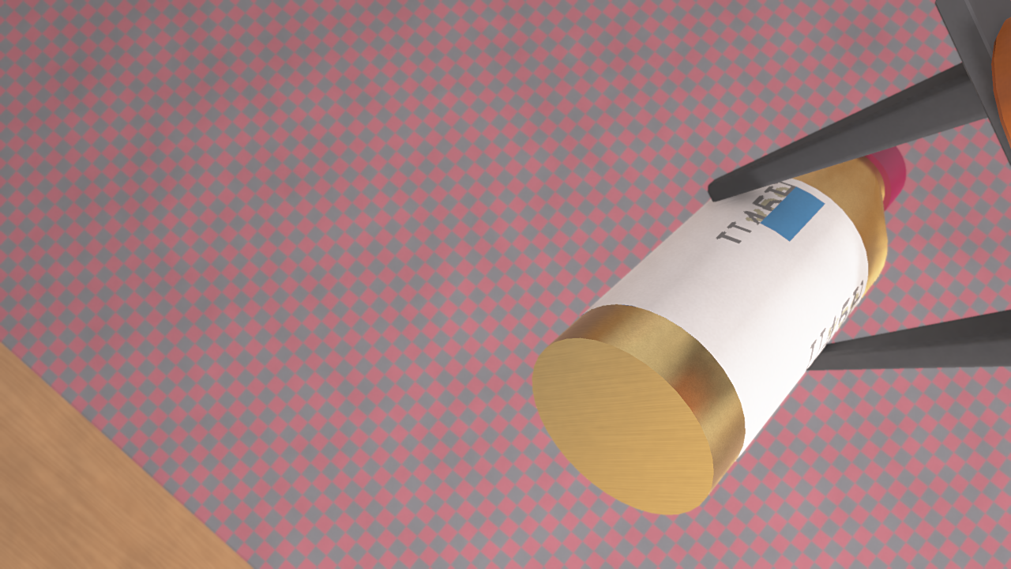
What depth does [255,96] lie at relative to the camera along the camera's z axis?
606 millimetres

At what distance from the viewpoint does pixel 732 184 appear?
0.245 meters

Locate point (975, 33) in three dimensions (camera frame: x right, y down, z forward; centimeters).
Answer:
(9.4, -5.0, 18.1)

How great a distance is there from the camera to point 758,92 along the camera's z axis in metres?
0.599

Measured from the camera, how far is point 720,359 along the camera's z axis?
0.674 feet

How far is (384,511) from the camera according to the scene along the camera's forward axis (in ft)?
1.849

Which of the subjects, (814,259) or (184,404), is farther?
(184,404)

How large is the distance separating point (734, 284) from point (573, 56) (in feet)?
1.362

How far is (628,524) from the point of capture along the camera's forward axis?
0.559 meters

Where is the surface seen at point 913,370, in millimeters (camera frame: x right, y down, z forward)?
(256, 54, 569)

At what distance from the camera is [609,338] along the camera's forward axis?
0.204 metres

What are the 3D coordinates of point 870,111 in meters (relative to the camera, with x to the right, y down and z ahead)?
(0.085, -0.040, 0.210)

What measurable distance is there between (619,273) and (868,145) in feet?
1.223

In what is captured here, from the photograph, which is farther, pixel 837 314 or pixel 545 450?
pixel 545 450

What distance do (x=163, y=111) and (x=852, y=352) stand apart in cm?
50.1

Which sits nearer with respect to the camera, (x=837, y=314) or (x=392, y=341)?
(x=837, y=314)

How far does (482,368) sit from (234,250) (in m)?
0.179

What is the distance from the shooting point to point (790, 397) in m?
0.568

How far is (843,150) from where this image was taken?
0.709 ft

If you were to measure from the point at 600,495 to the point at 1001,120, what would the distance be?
0.420 meters

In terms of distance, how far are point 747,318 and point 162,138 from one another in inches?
19.44
